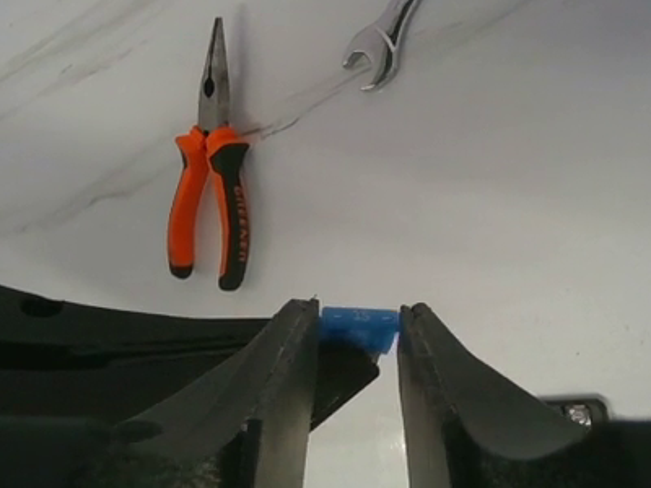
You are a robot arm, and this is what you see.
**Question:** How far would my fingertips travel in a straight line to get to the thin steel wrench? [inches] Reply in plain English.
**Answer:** Approximately 8.6 inches.

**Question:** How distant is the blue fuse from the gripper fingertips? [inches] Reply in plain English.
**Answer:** roughly 0.2 inches

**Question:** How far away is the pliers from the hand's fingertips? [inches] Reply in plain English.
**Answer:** 9.9 inches.

